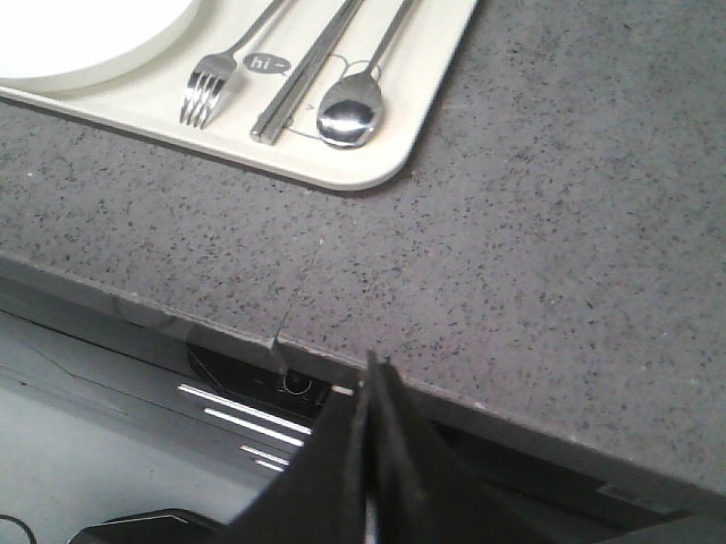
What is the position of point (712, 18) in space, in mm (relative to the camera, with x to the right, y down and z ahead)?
(227, -154, 360)

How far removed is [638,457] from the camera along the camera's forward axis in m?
0.23

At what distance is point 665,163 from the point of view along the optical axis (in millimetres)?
302

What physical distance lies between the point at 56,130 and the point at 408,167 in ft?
0.70

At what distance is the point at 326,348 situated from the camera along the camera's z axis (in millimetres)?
257

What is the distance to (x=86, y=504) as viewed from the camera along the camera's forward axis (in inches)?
41.69

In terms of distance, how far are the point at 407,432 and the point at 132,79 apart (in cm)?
33.7

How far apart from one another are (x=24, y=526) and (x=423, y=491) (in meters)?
1.25

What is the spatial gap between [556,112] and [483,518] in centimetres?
30.2

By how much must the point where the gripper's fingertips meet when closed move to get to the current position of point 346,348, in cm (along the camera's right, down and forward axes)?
(-0.9, 0.9, 14.0)

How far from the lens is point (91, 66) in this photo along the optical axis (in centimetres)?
33.1

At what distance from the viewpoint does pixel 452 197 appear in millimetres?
298

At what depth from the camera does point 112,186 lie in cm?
31.4

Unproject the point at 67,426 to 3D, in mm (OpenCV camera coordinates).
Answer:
(-587, 338, 1134)

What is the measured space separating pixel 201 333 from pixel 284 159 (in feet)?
0.35

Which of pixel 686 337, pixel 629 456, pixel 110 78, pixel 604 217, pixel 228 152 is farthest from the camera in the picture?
pixel 110 78

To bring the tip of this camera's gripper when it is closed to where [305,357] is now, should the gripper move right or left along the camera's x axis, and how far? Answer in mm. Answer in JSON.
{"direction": "left", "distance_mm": 28}

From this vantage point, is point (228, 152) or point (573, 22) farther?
point (573, 22)

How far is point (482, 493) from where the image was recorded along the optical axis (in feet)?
0.23

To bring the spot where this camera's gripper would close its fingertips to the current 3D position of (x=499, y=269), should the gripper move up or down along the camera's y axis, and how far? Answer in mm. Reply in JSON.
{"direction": "up", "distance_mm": 27}

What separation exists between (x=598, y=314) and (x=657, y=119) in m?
0.13

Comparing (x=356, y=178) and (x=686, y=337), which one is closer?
(x=686, y=337)

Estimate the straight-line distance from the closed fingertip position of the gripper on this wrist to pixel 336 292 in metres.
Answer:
0.16

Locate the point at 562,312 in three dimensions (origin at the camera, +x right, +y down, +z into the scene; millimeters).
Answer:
(94, 25, 260)

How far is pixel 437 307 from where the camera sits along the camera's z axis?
0.27m

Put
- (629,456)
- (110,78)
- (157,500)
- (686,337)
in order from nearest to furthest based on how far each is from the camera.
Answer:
(629,456), (686,337), (110,78), (157,500)

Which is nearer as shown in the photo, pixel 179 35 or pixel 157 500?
pixel 179 35
